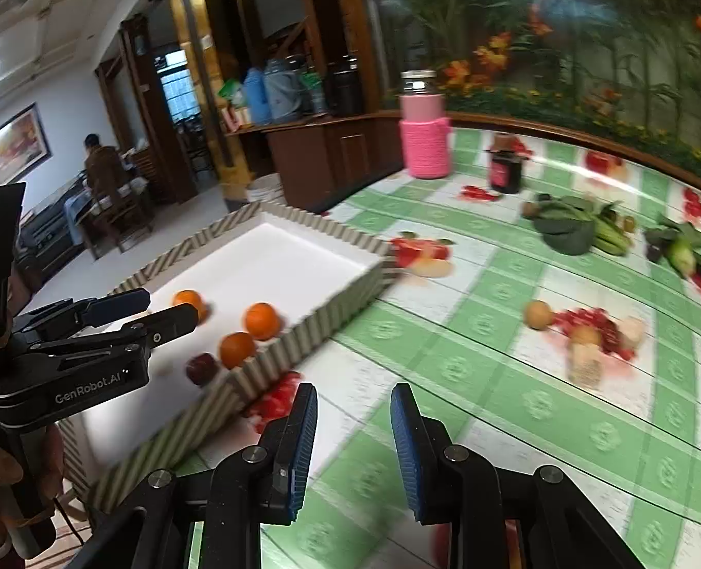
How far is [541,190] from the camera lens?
1.451ft

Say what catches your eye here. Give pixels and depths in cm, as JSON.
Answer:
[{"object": "tablecloth", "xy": [501, 319], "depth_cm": 24.7}]

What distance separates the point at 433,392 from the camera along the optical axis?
204mm

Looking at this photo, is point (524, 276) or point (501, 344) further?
point (524, 276)

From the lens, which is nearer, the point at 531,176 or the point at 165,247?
the point at 531,176

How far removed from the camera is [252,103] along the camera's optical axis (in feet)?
5.043

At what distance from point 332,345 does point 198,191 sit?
12.909 ft

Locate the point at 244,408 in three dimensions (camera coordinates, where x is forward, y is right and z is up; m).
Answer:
(0.214, -0.079, -0.091)

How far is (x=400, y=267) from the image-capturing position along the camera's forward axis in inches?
12.67

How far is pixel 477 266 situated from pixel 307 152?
4.640ft

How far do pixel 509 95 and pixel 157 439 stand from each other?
144.7cm

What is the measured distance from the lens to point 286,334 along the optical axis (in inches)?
8.44

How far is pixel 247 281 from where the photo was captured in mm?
327

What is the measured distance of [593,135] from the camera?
857 mm

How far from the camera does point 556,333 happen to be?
0.223 meters

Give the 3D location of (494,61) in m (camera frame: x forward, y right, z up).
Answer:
(0.918, 0.551, 0.881)

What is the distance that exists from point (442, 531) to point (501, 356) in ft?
0.442

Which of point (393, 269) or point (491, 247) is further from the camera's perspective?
point (491, 247)
